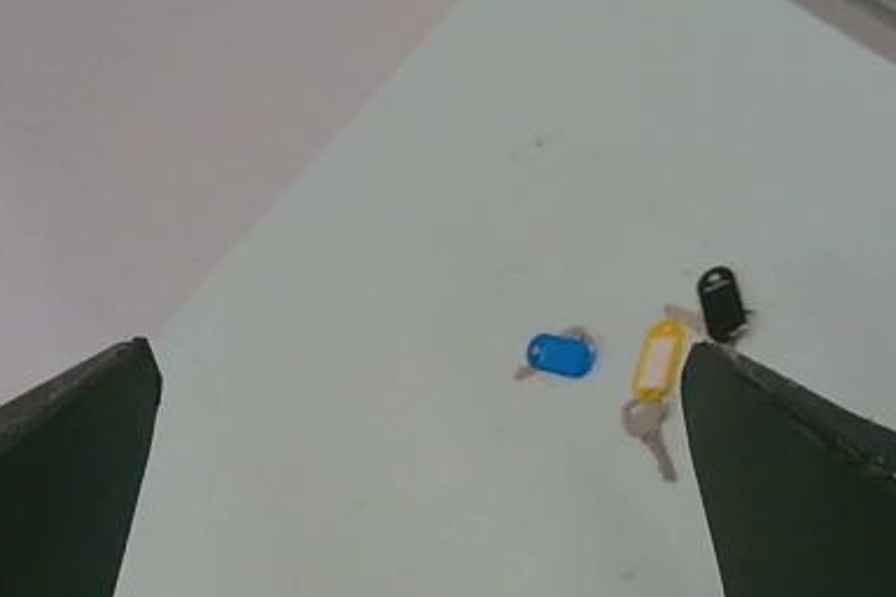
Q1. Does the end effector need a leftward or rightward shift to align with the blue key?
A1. Pretty sure it's right.

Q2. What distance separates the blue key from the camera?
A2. 53.2 centimeters or so.

